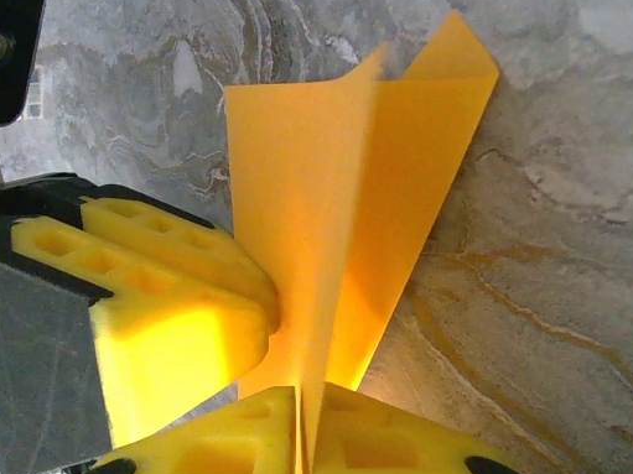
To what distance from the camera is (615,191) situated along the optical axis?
0.064m

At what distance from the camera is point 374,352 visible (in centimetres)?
10.7

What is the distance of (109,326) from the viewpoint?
93 mm

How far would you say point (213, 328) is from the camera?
10.5 cm

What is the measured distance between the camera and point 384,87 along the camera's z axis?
3.47 inches

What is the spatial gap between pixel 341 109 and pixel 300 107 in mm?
14

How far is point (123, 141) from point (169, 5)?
80 millimetres

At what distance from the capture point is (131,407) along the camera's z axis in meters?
0.098

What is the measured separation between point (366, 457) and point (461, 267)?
0.035m

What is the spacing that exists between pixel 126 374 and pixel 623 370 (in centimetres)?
8.5

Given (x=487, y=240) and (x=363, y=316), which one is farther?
(x=363, y=316)

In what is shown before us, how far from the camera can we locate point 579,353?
0.072 m

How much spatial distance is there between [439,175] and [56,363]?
8.5 centimetres

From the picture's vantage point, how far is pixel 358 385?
0.373 feet

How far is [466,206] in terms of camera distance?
82mm

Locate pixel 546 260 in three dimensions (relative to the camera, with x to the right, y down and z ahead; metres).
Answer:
(0.034, 0.003, 0.073)

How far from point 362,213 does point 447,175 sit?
0.069 feet

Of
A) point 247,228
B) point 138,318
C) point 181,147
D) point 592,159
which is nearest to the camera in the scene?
point 592,159

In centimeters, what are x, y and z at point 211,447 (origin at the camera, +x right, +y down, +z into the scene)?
(-1.6, 3.1, 7.2)

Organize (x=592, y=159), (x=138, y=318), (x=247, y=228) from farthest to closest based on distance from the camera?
(x=247, y=228)
(x=138, y=318)
(x=592, y=159)

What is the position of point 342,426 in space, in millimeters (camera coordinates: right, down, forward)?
(4, 28, 73)

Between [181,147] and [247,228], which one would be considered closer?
[247,228]

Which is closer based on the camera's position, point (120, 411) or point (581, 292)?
point (581, 292)
